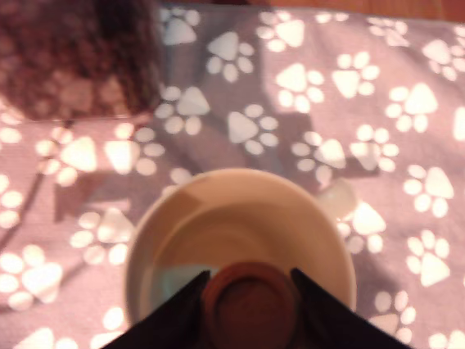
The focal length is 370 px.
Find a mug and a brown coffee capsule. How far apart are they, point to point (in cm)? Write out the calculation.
Mug: pixel (153, 246), depth: about 15.4 cm
Brown coffee capsule: pixel (251, 315), depth: about 9.9 cm
Offset in the image plane: about 4.0 cm
Depth offset = 15.4 - 9.9 = 5.5 cm
Total distance = sqrt(offset in the image plane^2 + depth offset^2) = sqrt(4.0^2 + 5.5^2) = 6.8 cm
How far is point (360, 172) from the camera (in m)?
0.227
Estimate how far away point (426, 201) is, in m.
0.229
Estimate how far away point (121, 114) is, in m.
0.211
